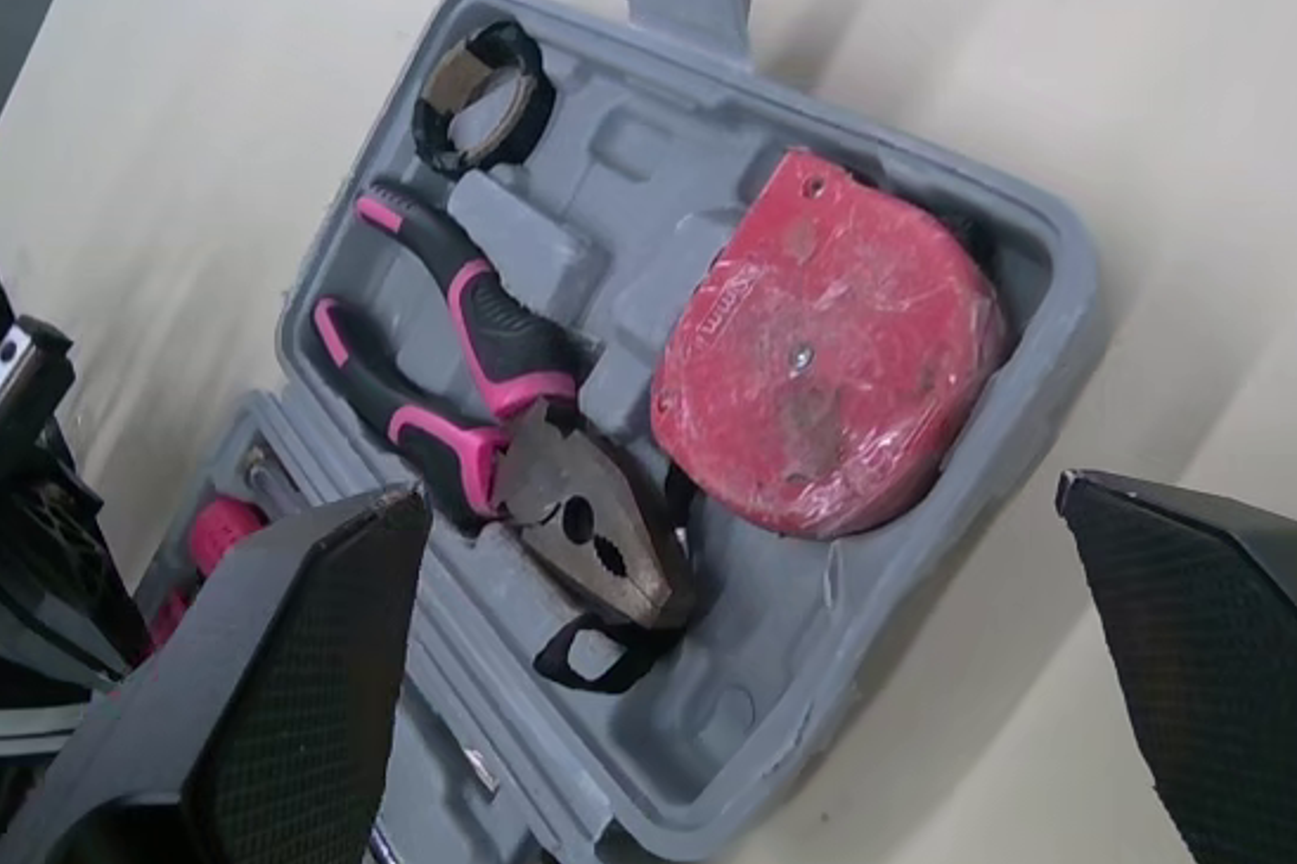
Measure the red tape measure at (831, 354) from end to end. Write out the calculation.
Physical size ≈ 5.5 cm
Endpoints: (740, 514), (915, 207)
Apparent size = √((915 - 740)² + (514 - 207)²) = 353 px
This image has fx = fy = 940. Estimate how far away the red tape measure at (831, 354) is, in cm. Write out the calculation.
Depth = focal length × physical size / apparent size = 940 × 5.5 / 353 = 14.6 cm
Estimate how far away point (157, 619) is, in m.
0.281
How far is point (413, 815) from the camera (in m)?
0.198
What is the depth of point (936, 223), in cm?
14.2
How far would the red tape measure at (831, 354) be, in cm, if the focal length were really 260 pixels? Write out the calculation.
Depth = focal length × physical size / apparent size = 260 × 5.5 / 353 = 4.1 cm
